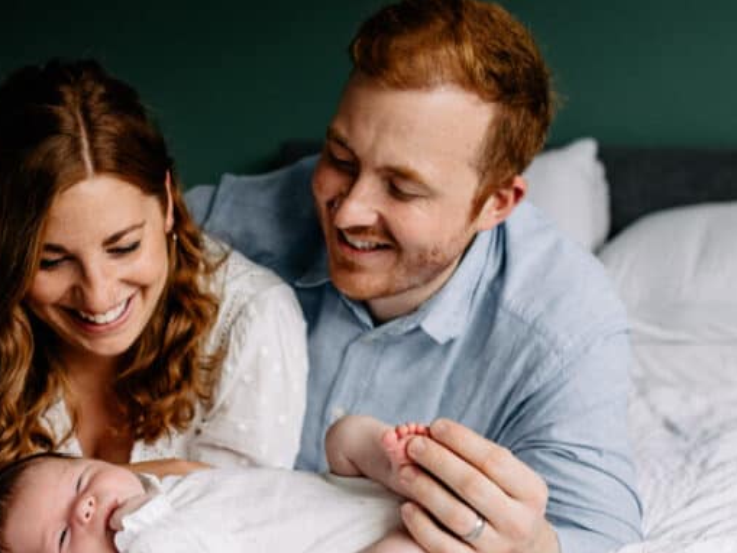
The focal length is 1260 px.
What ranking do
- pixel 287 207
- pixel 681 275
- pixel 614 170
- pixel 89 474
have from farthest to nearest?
pixel 614 170 → pixel 681 275 → pixel 287 207 → pixel 89 474

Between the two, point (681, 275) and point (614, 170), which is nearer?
point (681, 275)

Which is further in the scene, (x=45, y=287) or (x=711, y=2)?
(x=711, y=2)

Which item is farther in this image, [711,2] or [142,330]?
[711,2]

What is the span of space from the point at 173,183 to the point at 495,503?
711 mm

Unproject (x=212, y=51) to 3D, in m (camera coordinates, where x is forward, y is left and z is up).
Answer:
(3.84, 0.48, 0.68)

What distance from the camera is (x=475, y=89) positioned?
1.53 meters

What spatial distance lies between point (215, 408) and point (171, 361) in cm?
8

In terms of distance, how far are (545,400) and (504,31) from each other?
0.46m

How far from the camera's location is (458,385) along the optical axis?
1.68 metres

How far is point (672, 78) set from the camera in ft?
10.3

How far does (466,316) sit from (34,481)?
622mm

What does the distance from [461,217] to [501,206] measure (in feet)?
0.35

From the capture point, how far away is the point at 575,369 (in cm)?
153

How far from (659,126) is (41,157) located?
206 centimetres

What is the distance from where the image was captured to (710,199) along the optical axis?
2.94 m

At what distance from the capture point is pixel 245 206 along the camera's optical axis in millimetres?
1964

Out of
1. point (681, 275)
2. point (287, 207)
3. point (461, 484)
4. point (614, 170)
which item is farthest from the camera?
point (614, 170)

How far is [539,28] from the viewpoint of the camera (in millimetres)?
3302

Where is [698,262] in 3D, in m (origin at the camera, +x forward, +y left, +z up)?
(2.57, -0.67, 0.03)

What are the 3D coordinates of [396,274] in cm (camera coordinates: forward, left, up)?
(160, -3, 0)

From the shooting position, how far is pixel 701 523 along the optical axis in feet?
5.02

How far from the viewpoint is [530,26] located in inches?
130
